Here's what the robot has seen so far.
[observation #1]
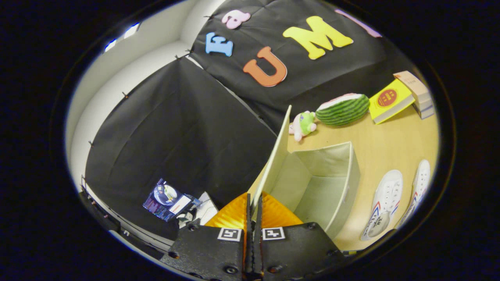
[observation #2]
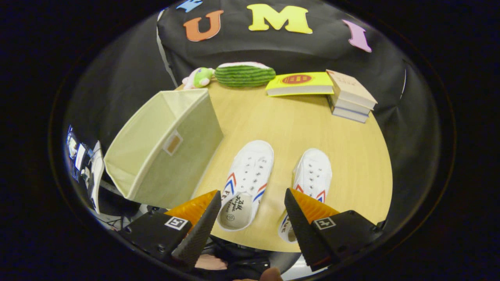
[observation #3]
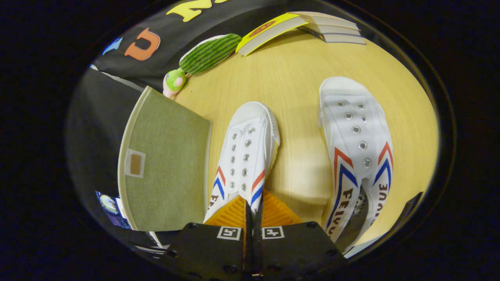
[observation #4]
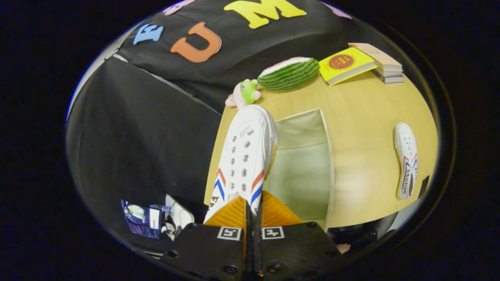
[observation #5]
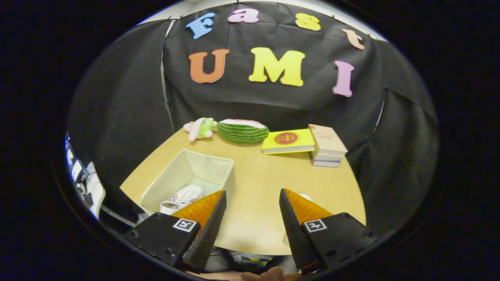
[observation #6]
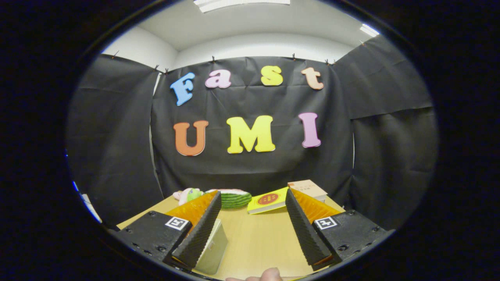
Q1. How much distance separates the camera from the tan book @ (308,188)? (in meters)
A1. It's about 0.658m away.

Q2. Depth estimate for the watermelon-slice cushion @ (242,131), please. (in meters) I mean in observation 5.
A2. Roughly 0.636m.

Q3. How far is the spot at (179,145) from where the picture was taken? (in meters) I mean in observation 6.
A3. The spot at (179,145) sits about 0.892m away.

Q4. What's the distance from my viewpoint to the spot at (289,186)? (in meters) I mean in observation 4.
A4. 0.346m.

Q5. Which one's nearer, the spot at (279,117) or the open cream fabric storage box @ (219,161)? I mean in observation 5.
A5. That's the open cream fabric storage box @ (219,161).

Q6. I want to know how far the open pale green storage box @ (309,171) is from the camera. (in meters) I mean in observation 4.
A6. That's 0.331m.

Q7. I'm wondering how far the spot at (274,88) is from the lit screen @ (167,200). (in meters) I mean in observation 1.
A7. approx 1.238m

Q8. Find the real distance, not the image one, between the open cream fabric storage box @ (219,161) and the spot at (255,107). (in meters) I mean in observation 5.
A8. approx 0.568m

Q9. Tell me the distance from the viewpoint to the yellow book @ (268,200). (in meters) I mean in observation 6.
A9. Somewhere near 0.634m.

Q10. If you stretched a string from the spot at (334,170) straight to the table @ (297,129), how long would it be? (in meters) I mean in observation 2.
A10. Around 0.177m, point to point.

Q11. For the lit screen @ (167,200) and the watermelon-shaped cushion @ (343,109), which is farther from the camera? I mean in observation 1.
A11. The lit screen.

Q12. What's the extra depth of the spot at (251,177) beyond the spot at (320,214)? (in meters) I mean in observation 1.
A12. 0.836m farther.

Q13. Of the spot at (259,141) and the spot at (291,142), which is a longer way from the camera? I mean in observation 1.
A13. Farther: the spot at (259,141)

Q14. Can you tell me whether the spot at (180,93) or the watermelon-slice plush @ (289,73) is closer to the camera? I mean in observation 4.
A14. The watermelon-slice plush @ (289,73) sits closer.

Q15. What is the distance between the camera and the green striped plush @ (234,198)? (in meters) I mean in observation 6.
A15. Somewhere near 0.624m.

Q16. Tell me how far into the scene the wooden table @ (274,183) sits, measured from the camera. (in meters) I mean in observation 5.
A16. 0.486m.

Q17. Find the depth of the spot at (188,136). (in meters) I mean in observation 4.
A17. Roughly 0.890m from the viewpoint.

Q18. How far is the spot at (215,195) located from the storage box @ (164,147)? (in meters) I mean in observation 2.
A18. That's roughly 0.114m.

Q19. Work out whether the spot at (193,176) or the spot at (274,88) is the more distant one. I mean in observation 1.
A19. Farther: the spot at (193,176)

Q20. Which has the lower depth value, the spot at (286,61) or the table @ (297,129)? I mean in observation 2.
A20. the table @ (297,129)

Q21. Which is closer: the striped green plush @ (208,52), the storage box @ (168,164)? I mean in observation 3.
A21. That would be the storage box.

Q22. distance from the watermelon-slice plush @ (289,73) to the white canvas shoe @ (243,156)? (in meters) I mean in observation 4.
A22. Around 0.445m.

